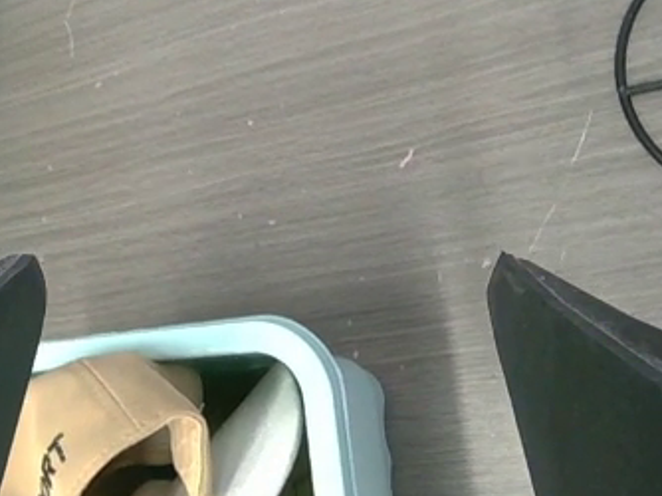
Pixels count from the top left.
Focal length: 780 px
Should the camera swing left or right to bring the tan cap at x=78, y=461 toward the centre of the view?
left
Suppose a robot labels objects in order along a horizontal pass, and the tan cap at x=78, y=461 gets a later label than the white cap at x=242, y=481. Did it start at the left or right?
right
